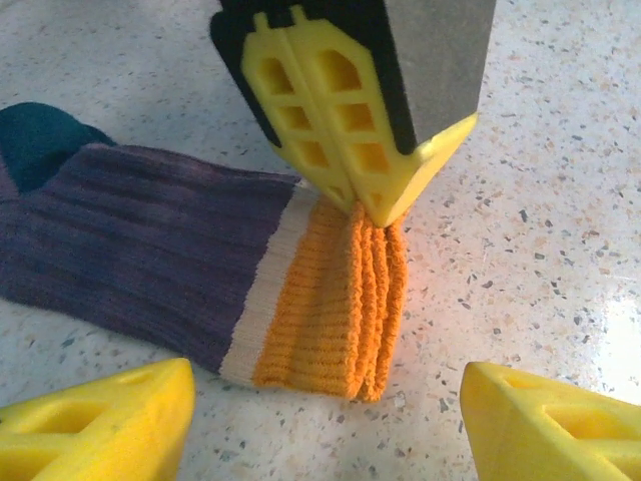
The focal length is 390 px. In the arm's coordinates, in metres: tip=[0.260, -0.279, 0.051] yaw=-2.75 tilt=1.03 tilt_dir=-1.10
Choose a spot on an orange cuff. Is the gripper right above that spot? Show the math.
Orange cuff: pixel (331, 301)
Going straight down, the gripper lands at: (331, 393)
Offset right in the picture ≈ 0.000 m
Offset up in the picture ≈ 0.026 m
Picture right, in the arm's axes = (cos(yaw), sin(yaw)) = (cos(-2.75), sin(-2.75)) = (-0.924, -0.382)
Picture up, in the arm's axes = (-sin(yaw), cos(yaw)) = (0.382, -0.924)
Move = offset right · picture right + offset up · picture up = 0.000 · (-0.924, -0.382) + 0.026 · (0.382, -0.924) = (0.010, -0.024) m
Goal = tip + move = (0.260, -0.279) + (0.010, -0.024) = (0.270, -0.303) m
Length of the move = √(0.010² + (-0.024)²) = 0.026 m
Lined up (within 0.02 m)? 0.026 ≥ 0.02, so no
